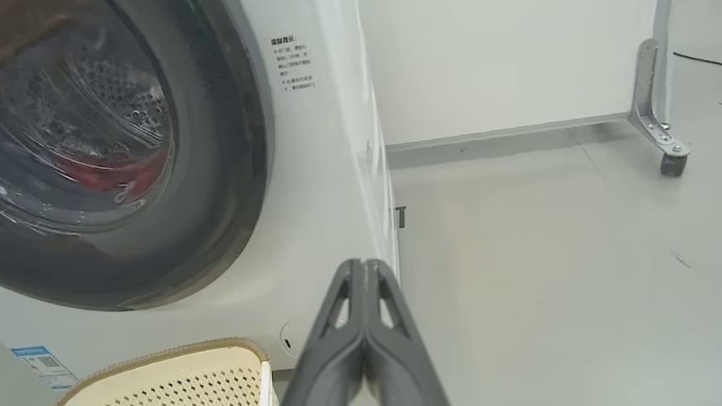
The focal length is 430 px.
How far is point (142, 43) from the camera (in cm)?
35.2
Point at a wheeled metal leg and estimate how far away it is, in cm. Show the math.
Position in the image: (645, 120)
Edge pixels: (636, 59), (671, 175)
Apparent size = sqrt((671 - 636)**2 + (175 - 59)**2) = 121 px
Physical size ~ 24.7 cm
Depth = focal length * physical size / apparent size = 430 * 24.7 / 121 = 87.8 cm
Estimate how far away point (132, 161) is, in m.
0.47
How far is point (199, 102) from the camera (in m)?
0.37
